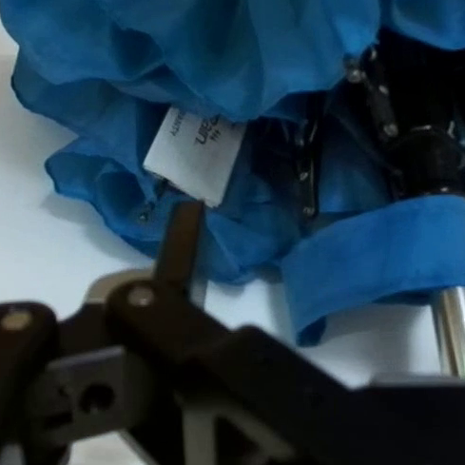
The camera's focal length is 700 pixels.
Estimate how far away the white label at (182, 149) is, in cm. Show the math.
Actual span: about 2.8 cm
Edges: (154, 140), (233, 167)
Span in the image = sqrt((233 - 154)^2 + (167 - 140)^2) = 83 px
Depth = focal length * actual span / span in the image = 700 * 2.8 / 83 = 23.6 cm
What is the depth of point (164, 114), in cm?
23.8
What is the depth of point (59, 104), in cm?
25.9
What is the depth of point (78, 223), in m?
0.253
